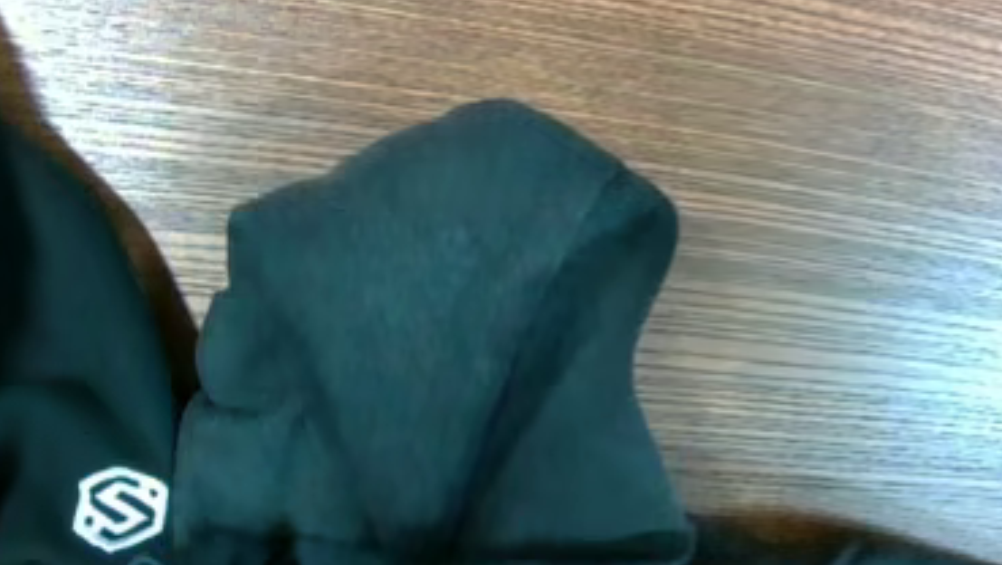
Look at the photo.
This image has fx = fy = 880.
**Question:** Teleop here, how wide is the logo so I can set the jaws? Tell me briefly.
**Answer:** Something like 1.7 centimetres.

